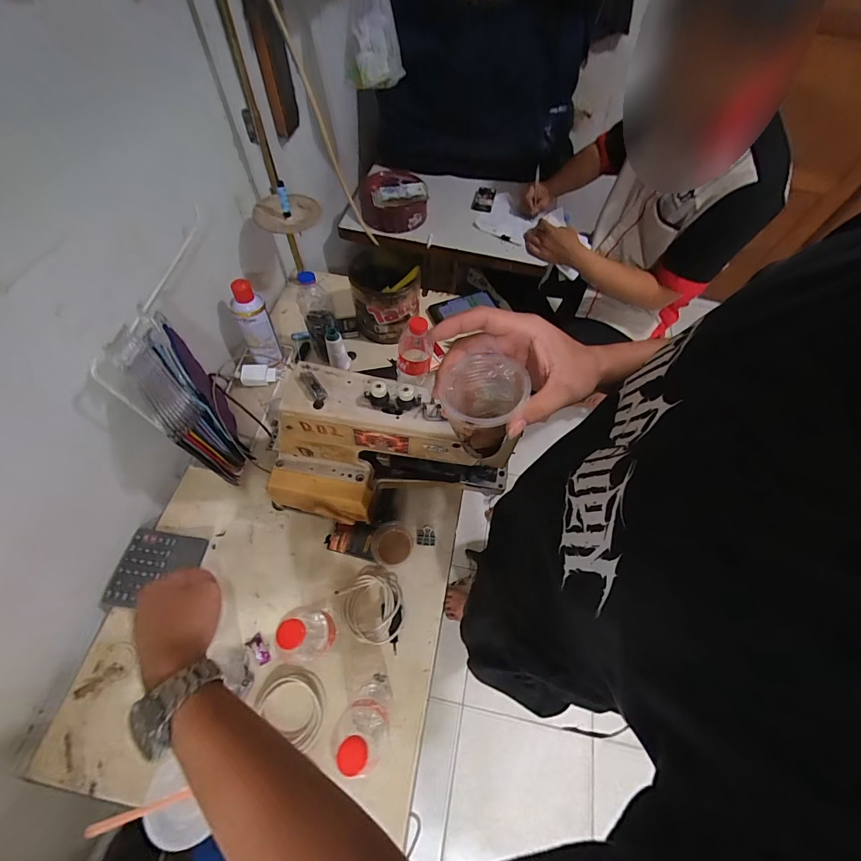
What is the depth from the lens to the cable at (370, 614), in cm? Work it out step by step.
Opposite edges: (371, 566), (371, 645)
Physical size across the line of sight ≈ 13.1 cm
Apparent size = 645 − 566 = 79 px
Focal length ≈ 390 px
Depth = focal length × physical size ÷ apparent size = 390 × 13.1 ÷ 79 = 64.7 cm
